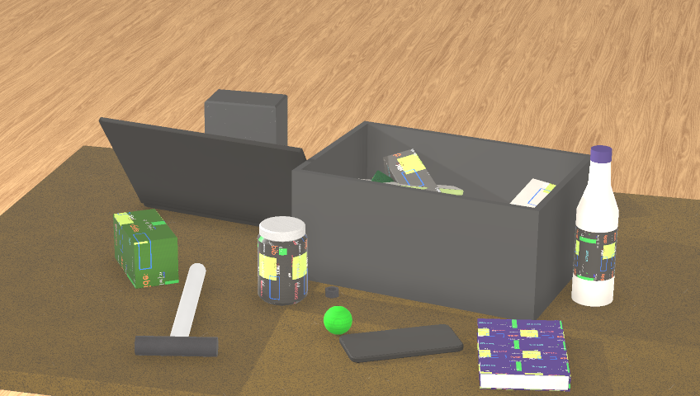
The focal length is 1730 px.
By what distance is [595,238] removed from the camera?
8.089 ft

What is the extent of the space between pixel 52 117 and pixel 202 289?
9.618 ft

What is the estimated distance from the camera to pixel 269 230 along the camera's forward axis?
2461 millimetres

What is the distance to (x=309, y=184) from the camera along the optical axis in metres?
2.528

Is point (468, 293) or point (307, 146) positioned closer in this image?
point (468, 293)

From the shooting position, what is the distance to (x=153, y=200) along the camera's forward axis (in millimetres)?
2841

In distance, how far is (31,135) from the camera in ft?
17.069

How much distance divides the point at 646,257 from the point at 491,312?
1.107ft

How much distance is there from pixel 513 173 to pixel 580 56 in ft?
11.402

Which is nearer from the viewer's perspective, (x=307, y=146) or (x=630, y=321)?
(x=630, y=321)

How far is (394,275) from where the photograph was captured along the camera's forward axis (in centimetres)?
251.7

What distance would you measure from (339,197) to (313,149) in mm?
2595

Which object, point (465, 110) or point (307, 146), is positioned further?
point (465, 110)

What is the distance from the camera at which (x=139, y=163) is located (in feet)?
9.057

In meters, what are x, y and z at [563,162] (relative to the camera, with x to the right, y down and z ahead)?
(0.323, -0.054, 2.622)

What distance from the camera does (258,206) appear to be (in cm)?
273.7

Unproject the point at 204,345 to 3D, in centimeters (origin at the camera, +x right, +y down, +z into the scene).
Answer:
(-19.5, 19.8, 232.3)
